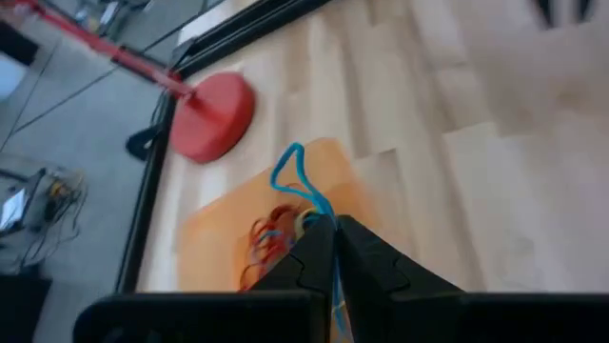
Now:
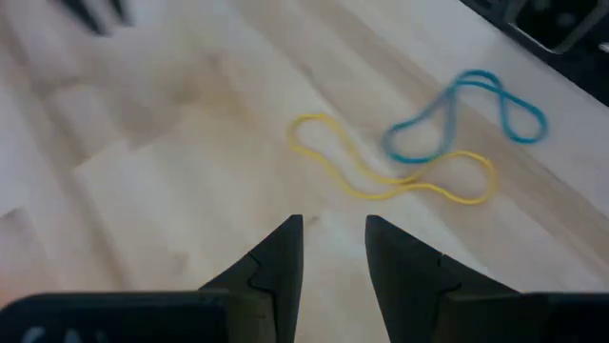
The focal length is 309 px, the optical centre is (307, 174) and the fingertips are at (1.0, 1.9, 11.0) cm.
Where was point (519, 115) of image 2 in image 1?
out of view
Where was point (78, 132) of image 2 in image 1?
[452, 106]
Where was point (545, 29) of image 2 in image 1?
out of view
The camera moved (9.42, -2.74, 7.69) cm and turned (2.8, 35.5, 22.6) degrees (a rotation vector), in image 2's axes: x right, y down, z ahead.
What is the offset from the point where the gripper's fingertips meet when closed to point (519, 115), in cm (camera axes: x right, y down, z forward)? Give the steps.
Same point in image 1: out of view, so can't triangulate
Depth ≈ 20.9 cm
Right of the camera ≈ 14.5 cm
Down from the camera ≈ -4.0 cm
Offset = (right, down, depth) − fingertips = (14.5, -4.0, 20.9) − (1.0, 1.9, 11.0) = (13.5, -5.9, 9.9) cm
Between the fingers? no
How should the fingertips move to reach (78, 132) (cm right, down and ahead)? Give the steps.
Same point in image 1: (452, 106)
Lens distortion: small
Without the rotation = (452, 106) rotated by (-2.8, -35.5, -22.6) degrees = (223, 115)
Disparity in x = 223 − 78 = 145 px
Pixels from centre = 223 − 307 = -84 px
Depth = (focal length × move right − pixels from centre × move ahead) / disparity = (309 × 9.42 − (-84) × 7.69) / 145 = (2910.78 − (-645.96)) / 145 = 3556.74 / 145 = 24.5 cm
Right of the camera ≈ -18.4 cm
Down from the camera ≈ -3.3 cm
Offset = (right, down, depth) − fingertips = (-18.4, -3.3, 24.5) − (1.0, 1.9, 11.0) = (-19.4, -5.2, 13.5) cm
Between the fingers? no
